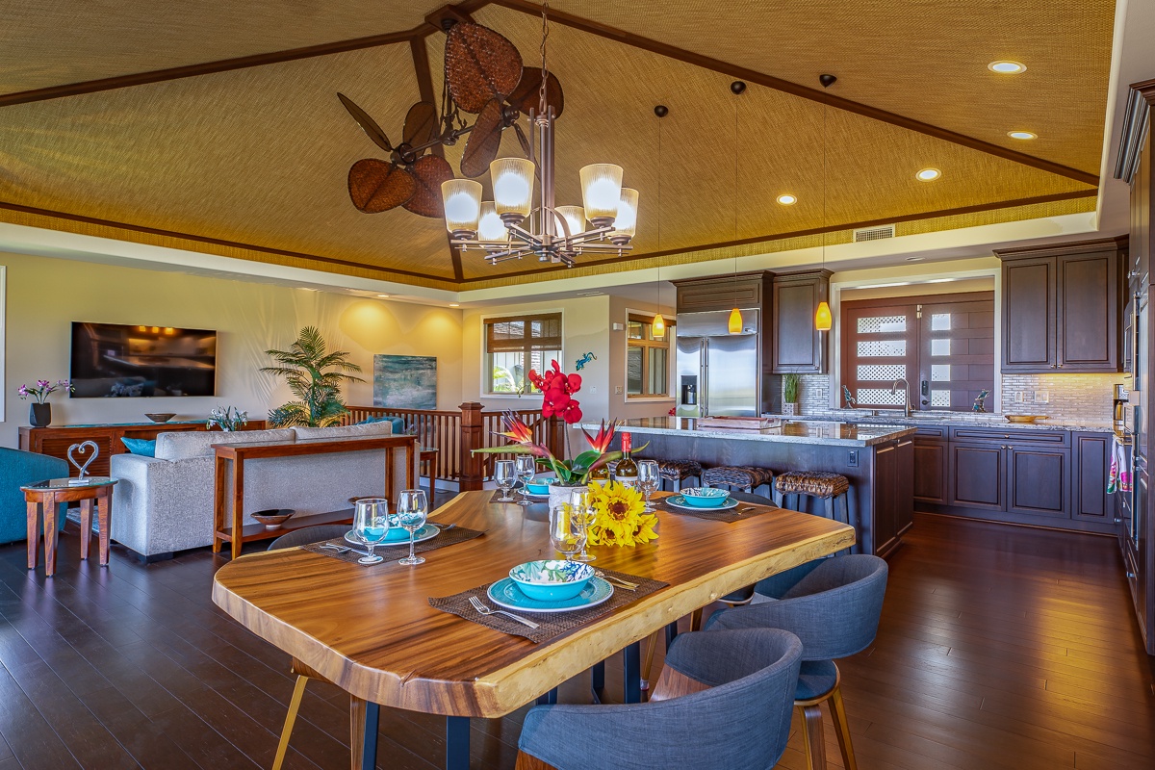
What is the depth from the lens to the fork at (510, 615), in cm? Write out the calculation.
Opposite edges: (468, 599), (536, 628)
Actual size across the line of sight ~ 15.5 cm
Size in pixels = sqrt((536 - 468)**2 + (628 - 599)**2) = 74 px
Focal length ~ 650 px
Depth = focal length * actual size / size in pixels = 650 * 15.5 / 74 = 136.1 cm
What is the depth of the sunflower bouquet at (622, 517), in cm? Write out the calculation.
Opposite edges: (589, 522), (657, 522)
Actual size across the line of sight ~ 19.6 cm
Size in pixels = 657 - 589 = 68 px
Depth = focal length * actual size / size in pixels = 650 * 19.6 / 68 = 187.4 cm
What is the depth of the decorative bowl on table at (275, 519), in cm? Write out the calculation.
Opposite edges: (250, 516), (295, 512)
Actual size across the line of sight ~ 32.5 cm
Size in pixels = sqrt((295 - 250)**2 + (516 - 512)**2) = 45 px
Depth = focal length * actual size / size in pixels = 650 * 32.5 / 45 = 469.4 cm
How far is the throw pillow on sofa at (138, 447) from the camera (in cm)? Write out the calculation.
Opposite edges: (120, 440), (155, 443)
Actual size across the line of sight ~ 26.6 cm
Size in pixels = sqrt((155 - 120)**2 + (443 - 440)**2) = 35 px
Depth = focal length * actual size / size in pixels = 650 * 26.6 / 35 = 494.0 cm
